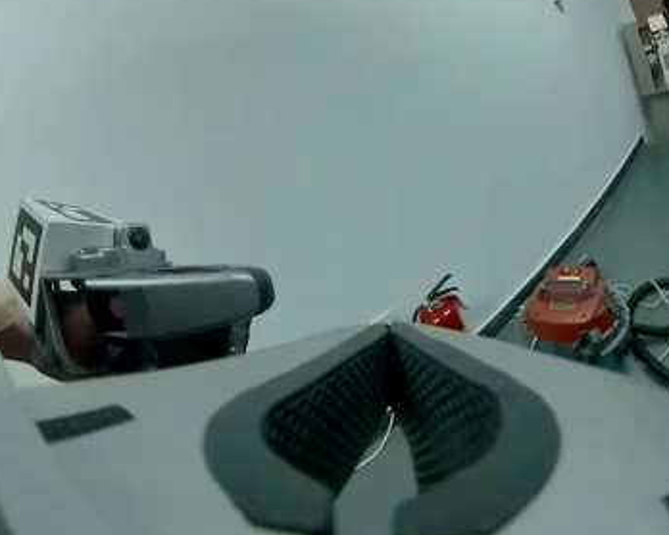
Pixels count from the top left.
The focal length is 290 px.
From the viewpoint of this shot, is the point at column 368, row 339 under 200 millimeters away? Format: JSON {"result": true}
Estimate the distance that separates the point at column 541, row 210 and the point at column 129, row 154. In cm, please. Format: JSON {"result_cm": 154.4}
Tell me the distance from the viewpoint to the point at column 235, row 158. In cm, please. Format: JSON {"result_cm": 72.5}
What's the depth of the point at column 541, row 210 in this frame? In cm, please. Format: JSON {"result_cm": 109.9}
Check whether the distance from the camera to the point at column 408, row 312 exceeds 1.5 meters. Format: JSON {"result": false}
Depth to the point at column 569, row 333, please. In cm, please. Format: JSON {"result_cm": 56.0}
